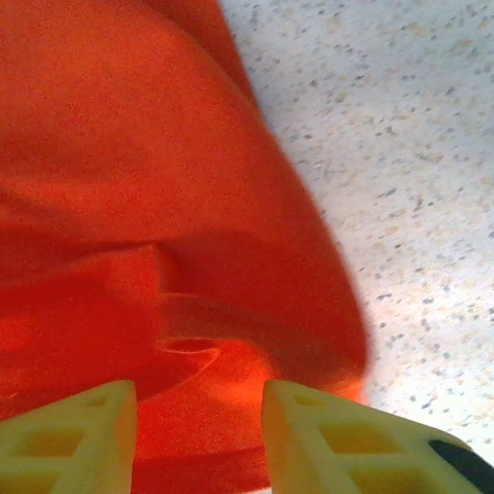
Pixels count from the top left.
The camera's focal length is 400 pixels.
For the fingers to line up with the orange fabric at pixel (90, 215), the hand should shift 54 mm to the left.
Projected onto the approach axis, the distance from the fingertips to the orange fabric at pixel (90, 215) comes to 124 mm.
